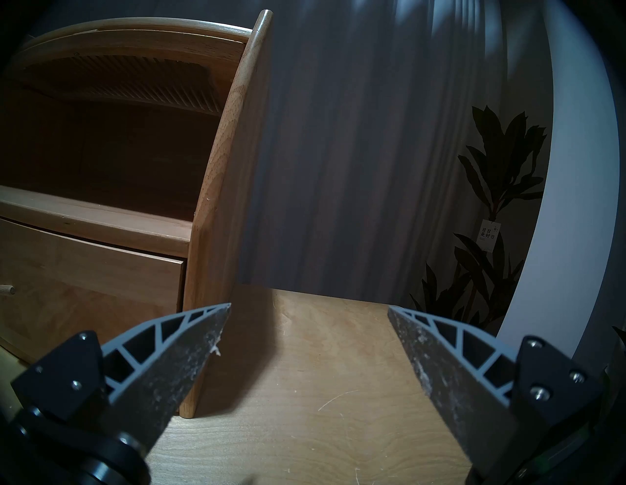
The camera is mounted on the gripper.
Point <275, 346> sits 34 centimetres from the camera.
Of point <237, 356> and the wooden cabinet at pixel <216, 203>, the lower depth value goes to the wooden cabinet at pixel <216, 203>.
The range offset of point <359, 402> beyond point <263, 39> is 7 centimetres.
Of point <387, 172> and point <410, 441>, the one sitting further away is point <387, 172>.
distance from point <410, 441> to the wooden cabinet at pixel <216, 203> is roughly 30 centimetres
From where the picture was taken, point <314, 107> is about 101 centimetres away.
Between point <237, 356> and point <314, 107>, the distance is 103 centimetres.
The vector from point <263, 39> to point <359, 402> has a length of 40 centimetres.
